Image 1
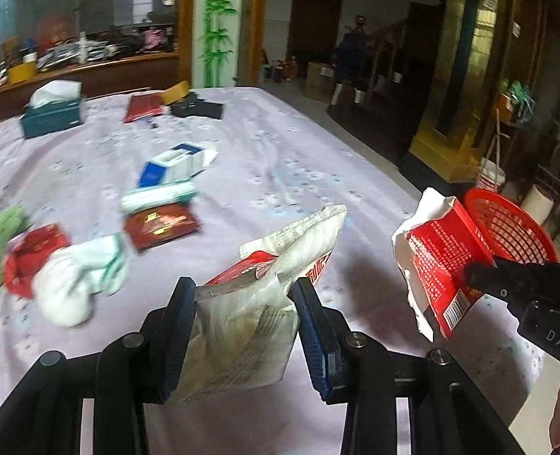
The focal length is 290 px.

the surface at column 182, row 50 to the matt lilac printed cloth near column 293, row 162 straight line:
685 mm
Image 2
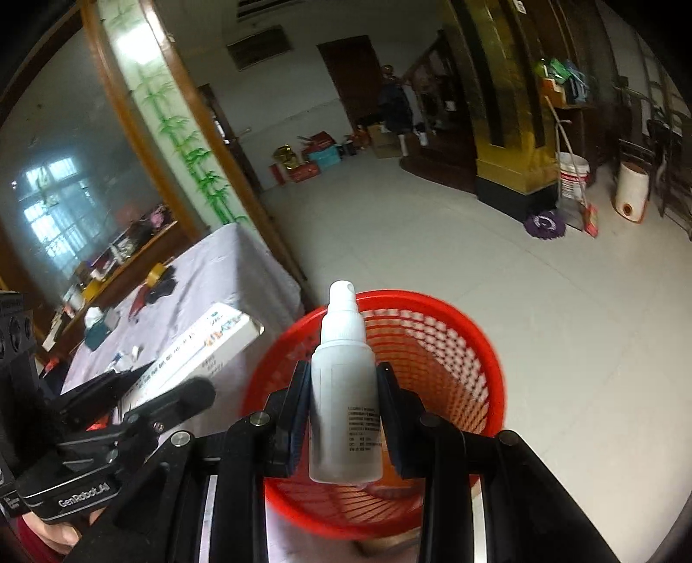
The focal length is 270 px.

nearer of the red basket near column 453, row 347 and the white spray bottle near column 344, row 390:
The white spray bottle
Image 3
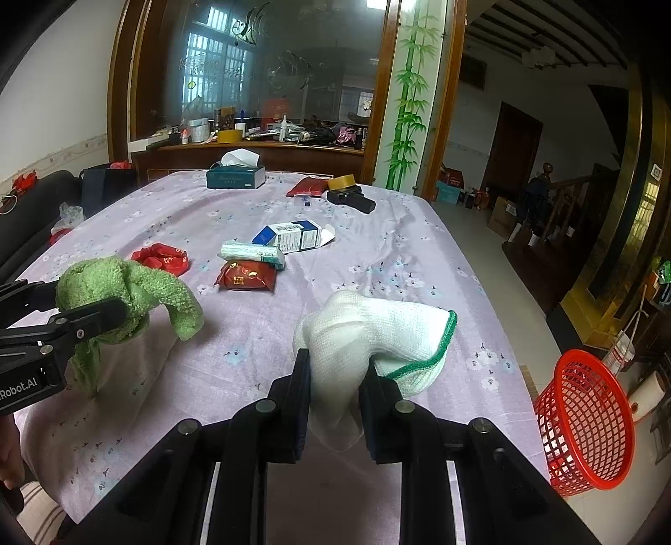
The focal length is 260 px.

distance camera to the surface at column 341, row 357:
98 mm
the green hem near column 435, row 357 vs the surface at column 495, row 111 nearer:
The green hem near column 435, row 357
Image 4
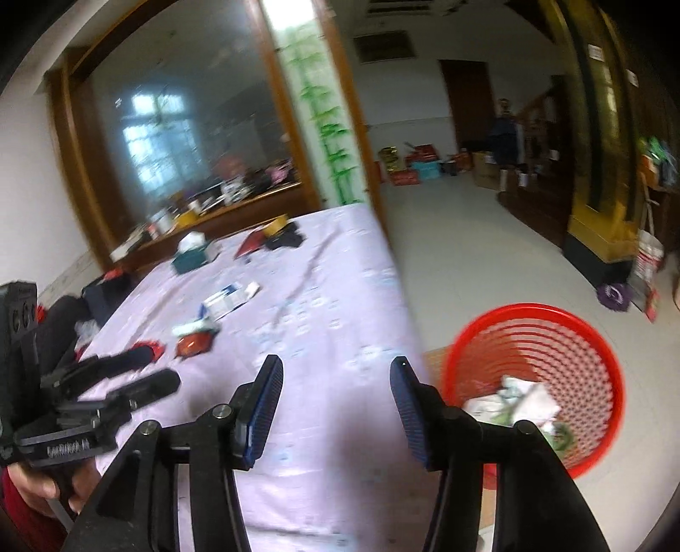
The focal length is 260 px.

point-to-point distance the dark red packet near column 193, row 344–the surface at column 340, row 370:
247 mm
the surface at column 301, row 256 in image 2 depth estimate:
2034 mm
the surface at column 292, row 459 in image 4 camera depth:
212 mm
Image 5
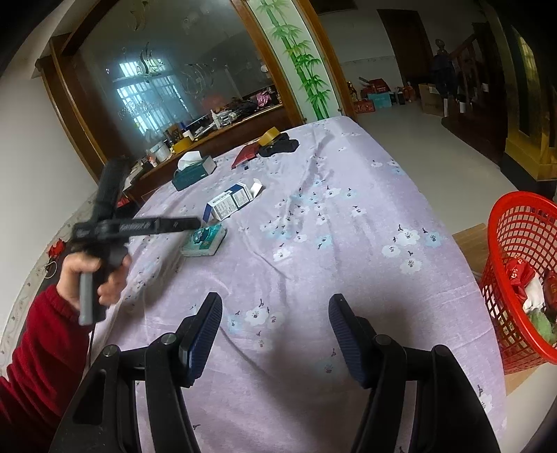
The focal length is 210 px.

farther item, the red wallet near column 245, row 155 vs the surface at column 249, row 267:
The red wallet near column 245, row 155
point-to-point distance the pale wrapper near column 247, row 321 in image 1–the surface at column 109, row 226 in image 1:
244 mm
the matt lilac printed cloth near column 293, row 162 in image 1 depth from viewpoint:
428 mm
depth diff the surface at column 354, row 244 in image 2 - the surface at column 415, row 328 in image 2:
1629 mm
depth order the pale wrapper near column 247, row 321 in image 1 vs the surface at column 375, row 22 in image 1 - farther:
The surface at column 375, row 22 in image 1
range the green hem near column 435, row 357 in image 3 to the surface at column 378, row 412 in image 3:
45 mm
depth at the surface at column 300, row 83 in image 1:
3957 mm
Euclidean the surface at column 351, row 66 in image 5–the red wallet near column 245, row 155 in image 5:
3996 mm
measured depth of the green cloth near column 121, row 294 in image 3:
122 mm
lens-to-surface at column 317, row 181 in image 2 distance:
3354 mm
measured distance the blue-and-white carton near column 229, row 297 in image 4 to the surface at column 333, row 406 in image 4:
301 mm
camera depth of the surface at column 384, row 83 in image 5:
2720 mm
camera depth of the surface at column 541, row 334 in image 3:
1429 mm
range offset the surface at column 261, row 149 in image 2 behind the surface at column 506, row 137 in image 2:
2448 mm
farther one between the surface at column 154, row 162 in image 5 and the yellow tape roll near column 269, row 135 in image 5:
The surface at column 154, row 162 in image 5
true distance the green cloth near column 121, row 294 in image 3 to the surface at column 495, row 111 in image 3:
5050 mm
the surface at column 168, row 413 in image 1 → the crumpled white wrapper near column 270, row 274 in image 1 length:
128 mm
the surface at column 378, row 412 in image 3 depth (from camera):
77 mm
